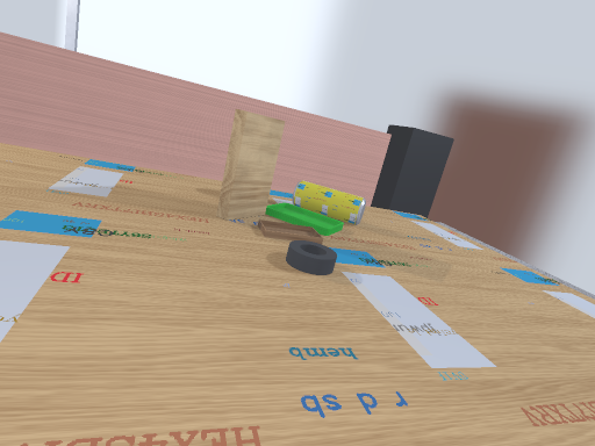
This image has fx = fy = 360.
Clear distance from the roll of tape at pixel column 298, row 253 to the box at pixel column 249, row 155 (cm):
12.5
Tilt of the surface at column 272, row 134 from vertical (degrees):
0
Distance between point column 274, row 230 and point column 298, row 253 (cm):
12.6
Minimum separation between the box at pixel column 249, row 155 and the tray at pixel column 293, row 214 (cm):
0.7
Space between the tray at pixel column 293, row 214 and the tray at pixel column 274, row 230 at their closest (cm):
1.0
